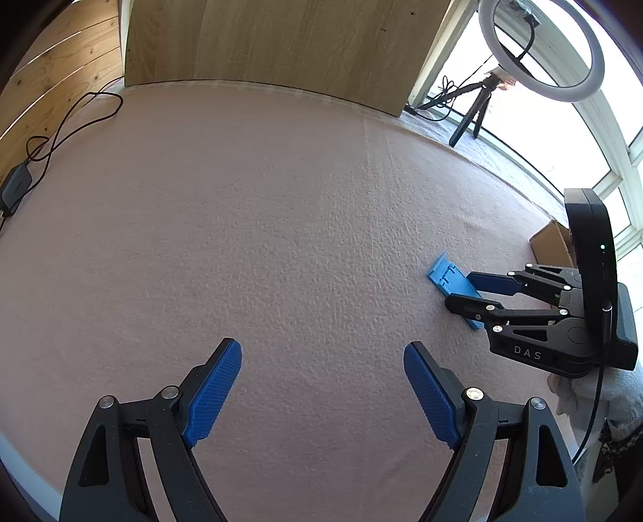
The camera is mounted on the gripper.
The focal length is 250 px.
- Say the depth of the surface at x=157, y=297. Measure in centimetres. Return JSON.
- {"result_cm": 14.5}
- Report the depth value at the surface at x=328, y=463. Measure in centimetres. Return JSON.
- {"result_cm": 12.6}
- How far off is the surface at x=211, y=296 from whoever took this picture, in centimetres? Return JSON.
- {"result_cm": 15.6}
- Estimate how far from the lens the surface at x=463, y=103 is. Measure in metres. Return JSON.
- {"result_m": 0.434}
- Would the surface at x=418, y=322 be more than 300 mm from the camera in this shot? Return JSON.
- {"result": false}
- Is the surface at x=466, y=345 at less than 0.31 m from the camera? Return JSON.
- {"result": true}
